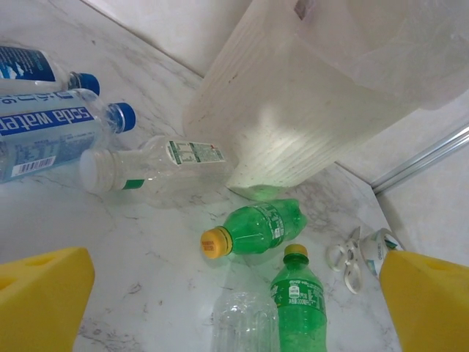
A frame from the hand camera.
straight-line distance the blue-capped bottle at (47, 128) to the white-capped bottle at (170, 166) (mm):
111
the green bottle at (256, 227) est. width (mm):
56
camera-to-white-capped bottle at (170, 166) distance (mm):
293
